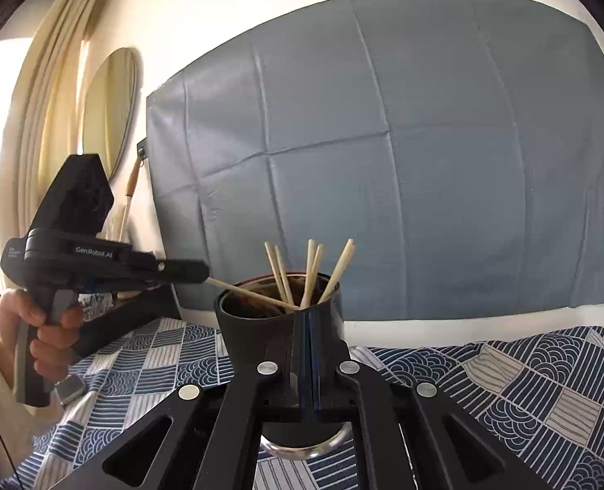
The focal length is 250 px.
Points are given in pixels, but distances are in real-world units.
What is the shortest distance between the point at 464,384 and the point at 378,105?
0.40 m

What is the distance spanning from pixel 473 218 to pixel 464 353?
19.3 centimetres

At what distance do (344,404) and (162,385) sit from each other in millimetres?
368

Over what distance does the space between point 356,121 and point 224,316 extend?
0.33 meters

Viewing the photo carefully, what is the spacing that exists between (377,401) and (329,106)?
15.69 inches

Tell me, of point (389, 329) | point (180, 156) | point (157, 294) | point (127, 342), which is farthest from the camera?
point (157, 294)

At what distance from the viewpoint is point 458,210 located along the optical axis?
12.36 inches

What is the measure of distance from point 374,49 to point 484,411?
1.686 ft

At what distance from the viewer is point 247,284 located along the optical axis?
0.24 m

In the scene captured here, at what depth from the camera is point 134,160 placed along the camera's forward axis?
0.59 meters

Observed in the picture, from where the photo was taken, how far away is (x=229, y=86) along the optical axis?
41.8 centimetres

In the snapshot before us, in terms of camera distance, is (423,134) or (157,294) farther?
(157,294)

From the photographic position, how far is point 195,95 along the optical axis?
45.5 centimetres

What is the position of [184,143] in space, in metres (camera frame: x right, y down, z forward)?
(-0.266, -0.233, 0.496)

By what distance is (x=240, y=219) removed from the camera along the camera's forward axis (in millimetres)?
471

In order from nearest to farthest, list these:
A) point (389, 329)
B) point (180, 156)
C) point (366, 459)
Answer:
point (366, 459)
point (389, 329)
point (180, 156)

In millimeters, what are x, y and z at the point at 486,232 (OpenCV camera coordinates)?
(275, -22, 301)

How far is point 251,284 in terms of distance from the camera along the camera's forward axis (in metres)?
0.24

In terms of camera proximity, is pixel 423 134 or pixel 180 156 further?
pixel 180 156

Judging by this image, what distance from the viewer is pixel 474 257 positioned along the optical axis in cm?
31.7

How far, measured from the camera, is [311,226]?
1.360 feet

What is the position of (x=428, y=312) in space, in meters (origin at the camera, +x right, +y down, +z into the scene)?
(0.208, 0.109, 0.367)

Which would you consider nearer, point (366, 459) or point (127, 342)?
point (366, 459)
